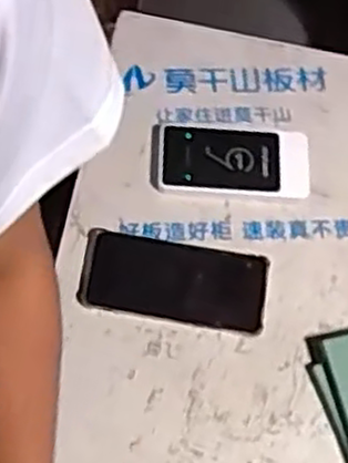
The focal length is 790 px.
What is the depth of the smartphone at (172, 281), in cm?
73.1
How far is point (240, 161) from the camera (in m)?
0.761
